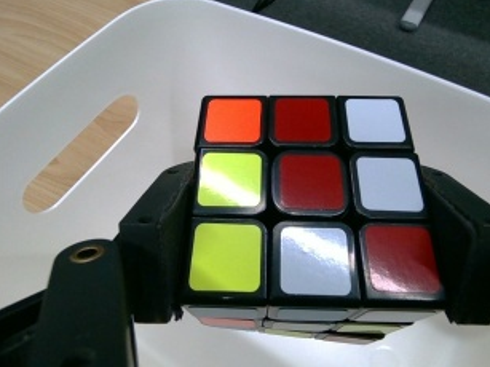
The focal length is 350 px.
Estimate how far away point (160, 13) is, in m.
0.185
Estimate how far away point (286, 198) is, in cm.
8.7
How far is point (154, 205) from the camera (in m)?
0.076
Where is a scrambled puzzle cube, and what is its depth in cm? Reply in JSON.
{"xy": [312, 200], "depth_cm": 8.7}
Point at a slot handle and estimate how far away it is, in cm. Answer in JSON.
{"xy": [79, 165], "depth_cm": 30.7}
